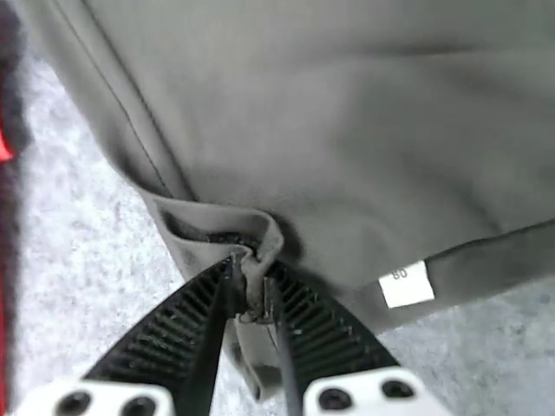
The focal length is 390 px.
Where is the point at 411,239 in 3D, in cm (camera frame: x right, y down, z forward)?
(5.5, 1.4, 15.0)

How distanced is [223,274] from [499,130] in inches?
4.38

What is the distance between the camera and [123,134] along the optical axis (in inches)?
5.63

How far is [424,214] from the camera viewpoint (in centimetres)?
14.8

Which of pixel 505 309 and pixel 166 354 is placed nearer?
pixel 166 354

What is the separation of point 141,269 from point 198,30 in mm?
85

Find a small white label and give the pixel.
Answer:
(405, 285)

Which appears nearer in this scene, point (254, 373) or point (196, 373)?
point (196, 373)

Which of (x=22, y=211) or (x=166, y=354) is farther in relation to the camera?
(x=22, y=211)

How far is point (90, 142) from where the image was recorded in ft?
0.44

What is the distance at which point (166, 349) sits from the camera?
10.0 cm

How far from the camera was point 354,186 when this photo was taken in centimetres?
14.8

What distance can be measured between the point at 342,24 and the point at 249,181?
0.06 m

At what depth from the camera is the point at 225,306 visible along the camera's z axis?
0.13 m

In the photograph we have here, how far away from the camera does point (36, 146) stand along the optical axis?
0.442ft

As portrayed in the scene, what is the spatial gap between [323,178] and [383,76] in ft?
0.14

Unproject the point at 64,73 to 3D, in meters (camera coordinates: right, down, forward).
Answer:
(-0.070, -0.045, 0.137)

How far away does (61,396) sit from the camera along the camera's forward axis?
0.08 meters
